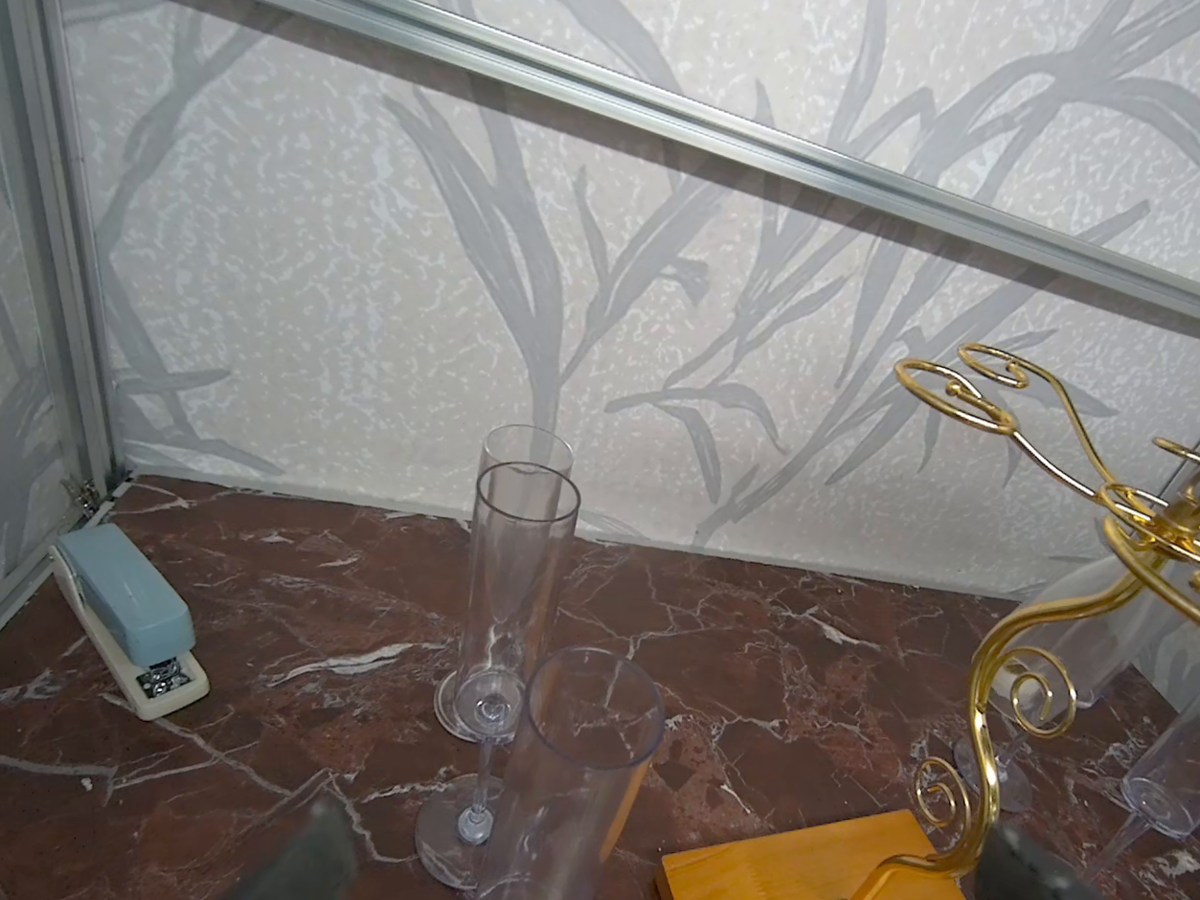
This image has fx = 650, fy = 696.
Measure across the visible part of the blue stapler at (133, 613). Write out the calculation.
True span ≈ 13.9 cm
Opposite edges: (83, 529), (187, 704)
Apparent span = √((187 − 83)² + (704 − 529)²) = 204 px
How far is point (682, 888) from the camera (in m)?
0.40
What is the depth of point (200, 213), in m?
0.52
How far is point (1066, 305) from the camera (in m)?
0.69
